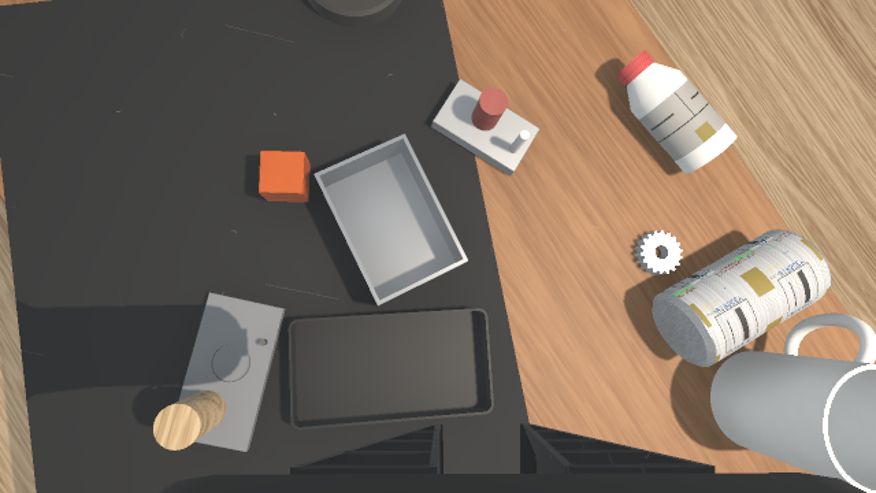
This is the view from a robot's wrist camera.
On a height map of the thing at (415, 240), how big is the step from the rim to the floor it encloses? about 37 mm
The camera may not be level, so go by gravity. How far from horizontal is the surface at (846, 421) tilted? about 90°
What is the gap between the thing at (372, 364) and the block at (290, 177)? about 95 mm
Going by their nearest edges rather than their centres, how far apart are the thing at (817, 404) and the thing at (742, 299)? about 8 mm
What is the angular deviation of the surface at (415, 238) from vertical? about 90°
